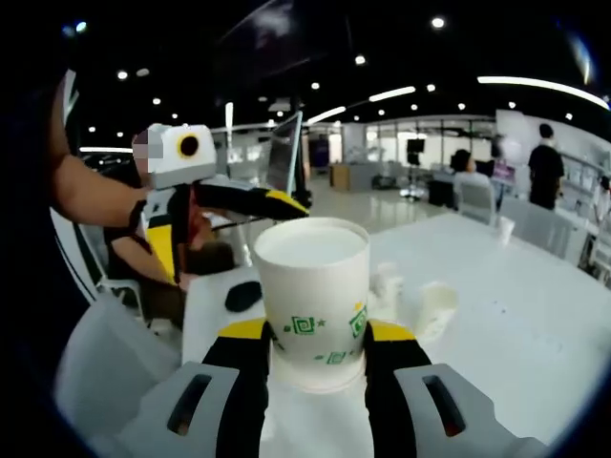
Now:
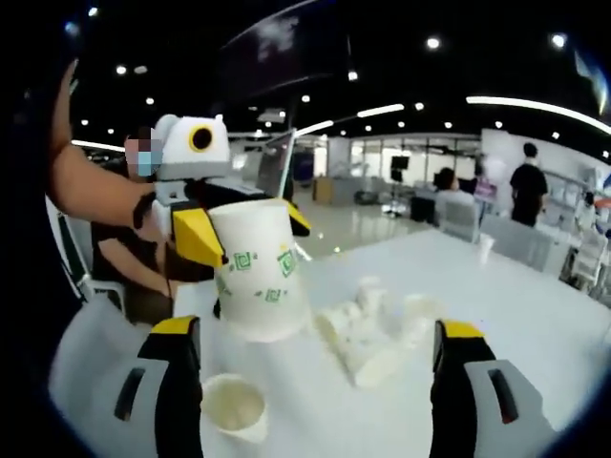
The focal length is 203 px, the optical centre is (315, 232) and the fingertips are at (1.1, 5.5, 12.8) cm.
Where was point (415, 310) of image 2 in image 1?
[434, 299]
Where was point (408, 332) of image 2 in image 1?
[427, 322]
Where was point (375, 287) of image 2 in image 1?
[393, 275]
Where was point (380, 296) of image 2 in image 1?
[398, 284]
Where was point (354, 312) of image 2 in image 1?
[371, 301]
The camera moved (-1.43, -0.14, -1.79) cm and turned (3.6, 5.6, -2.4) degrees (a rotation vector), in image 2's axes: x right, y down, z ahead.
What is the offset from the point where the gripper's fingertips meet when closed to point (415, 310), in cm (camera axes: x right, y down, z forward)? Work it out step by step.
Same point in image 1: (434, 299)
Lens distortion: too large to triangulate
Estimated depth: about 29.0 cm
Right of the camera: about 16.8 cm
Down from the camera: about 13.1 cm
Offset = (right, down, depth) - fingertips = (16.8, 13.1, 29.0) - (1.1, 5.5, 12.8) = (15.7, 7.6, 16.2) cm
Between the fingers? no
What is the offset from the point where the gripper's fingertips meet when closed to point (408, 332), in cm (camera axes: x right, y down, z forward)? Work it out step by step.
Same point in image 1: (427, 322)
Lens distortion: too large to triangulate
Estimated depth: about 28.9 cm
Right of the camera: about 15.9 cm
Down from the camera: about 17.2 cm
Offset = (right, down, depth) - fingertips = (15.9, 17.2, 28.9) - (1.1, 5.5, 12.8) = (14.8, 11.7, 16.1) cm
Between the fingers? no
